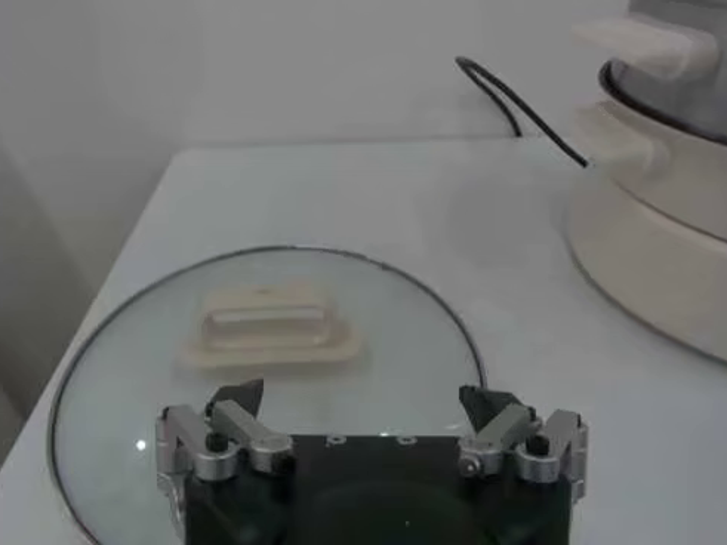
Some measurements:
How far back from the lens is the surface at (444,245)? 47.0 centimeters
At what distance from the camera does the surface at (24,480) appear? 26.7 centimeters
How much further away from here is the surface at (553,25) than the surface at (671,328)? 21.4 centimeters
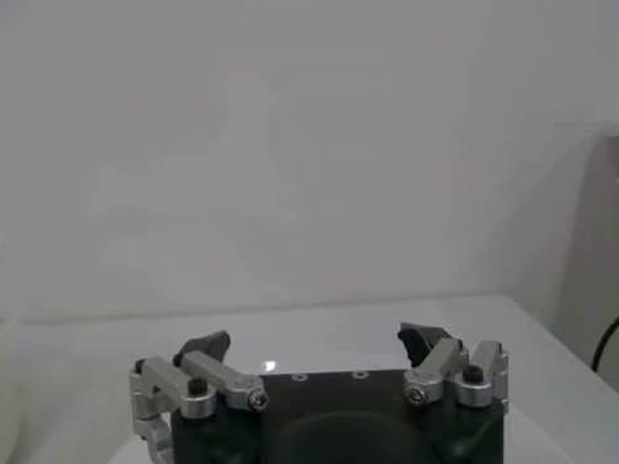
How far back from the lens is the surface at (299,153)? 51.5 centimeters
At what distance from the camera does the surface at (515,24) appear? 47.2 centimeters
